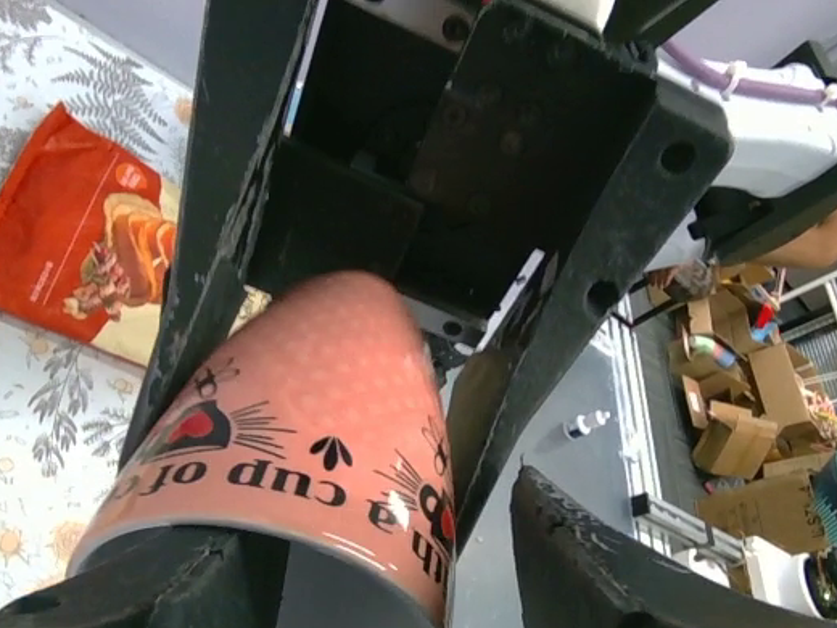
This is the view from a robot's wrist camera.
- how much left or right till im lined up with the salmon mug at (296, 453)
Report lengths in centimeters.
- It comes to 1.6 cm to the left.
